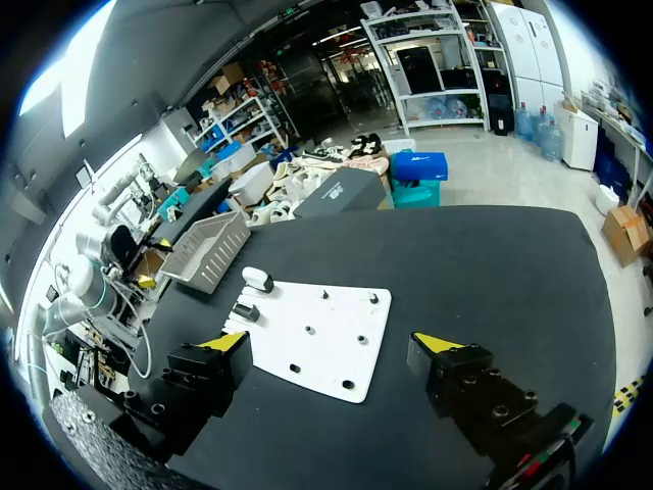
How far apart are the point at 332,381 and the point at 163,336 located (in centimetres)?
54.7

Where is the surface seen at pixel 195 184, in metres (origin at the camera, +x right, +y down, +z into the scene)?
(-2.340, -1.247, 3.036)

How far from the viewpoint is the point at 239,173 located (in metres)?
2.433

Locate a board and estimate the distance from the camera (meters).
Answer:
[327,347], 0.270 meters

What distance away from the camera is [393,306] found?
0.280 meters

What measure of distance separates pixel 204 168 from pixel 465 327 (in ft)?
12.860

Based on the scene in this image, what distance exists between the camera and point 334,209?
74.1 cm

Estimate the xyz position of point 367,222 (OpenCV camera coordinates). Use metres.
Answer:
(0.073, -0.068, 0.420)

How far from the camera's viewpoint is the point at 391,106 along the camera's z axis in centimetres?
321.4

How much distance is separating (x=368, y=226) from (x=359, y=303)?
0.171m

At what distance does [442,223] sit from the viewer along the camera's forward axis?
0.338 meters

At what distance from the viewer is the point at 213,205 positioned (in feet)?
4.425

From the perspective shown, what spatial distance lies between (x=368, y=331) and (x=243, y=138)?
13.688 ft

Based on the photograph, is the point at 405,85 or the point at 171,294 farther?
the point at 405,85

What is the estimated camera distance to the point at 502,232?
269 millimetres

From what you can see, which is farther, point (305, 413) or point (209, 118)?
point (209, 118)

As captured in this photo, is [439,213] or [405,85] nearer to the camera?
[439,213]

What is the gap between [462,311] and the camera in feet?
0.756
